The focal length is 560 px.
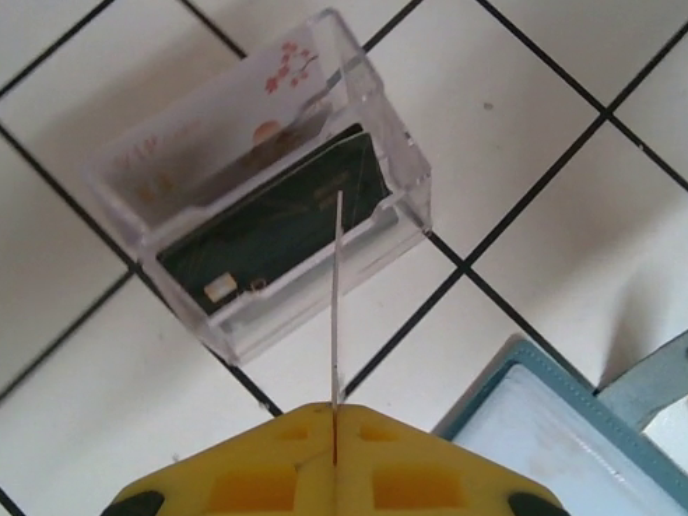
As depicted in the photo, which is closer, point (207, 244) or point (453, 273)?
point (207, 244)

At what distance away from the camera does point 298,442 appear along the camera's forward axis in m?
0.078

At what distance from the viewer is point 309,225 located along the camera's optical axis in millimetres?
208

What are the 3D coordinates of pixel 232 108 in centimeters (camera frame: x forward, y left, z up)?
(18.8, 3.9, 5.2)

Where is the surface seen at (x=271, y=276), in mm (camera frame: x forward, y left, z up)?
(214, 28, -7)

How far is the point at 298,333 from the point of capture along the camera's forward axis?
0.235 meters

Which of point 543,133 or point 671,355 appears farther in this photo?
point 543,133

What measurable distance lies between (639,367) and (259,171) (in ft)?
0.574

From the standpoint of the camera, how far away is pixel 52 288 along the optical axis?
0.751ft

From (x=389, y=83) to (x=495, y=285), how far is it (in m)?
0.102

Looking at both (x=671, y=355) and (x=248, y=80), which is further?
(x=671, y=355)

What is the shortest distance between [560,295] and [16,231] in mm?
237

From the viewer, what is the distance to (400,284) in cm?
24.0

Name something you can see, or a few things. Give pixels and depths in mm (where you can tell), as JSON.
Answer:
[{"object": "card holder", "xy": [576, 446], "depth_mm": 238}, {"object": "clear plastic tray", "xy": [263, 179]}, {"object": "thin credit card", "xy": [337, 299], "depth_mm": 233}]

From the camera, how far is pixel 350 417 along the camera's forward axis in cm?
8.6

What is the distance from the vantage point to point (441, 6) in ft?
0.840

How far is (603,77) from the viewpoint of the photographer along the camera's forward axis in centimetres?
25.8

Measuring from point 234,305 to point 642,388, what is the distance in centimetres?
17.2
